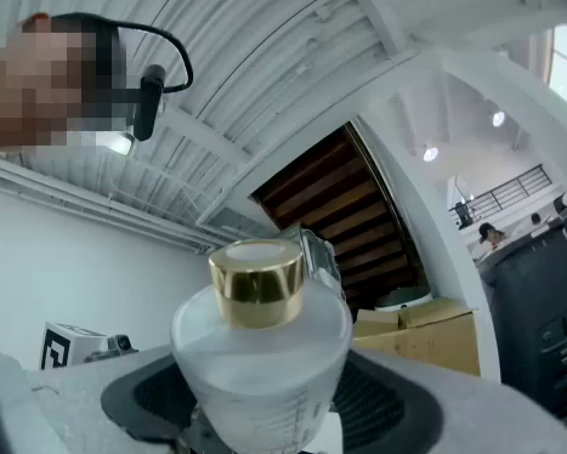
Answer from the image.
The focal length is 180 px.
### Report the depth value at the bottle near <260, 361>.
5.5 cm.

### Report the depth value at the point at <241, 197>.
208.0 cm.

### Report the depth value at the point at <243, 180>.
186.8 cm.

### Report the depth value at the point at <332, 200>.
212.4 cm.

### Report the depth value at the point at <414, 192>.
100.0 cm.

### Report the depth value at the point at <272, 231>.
278.3 cm.

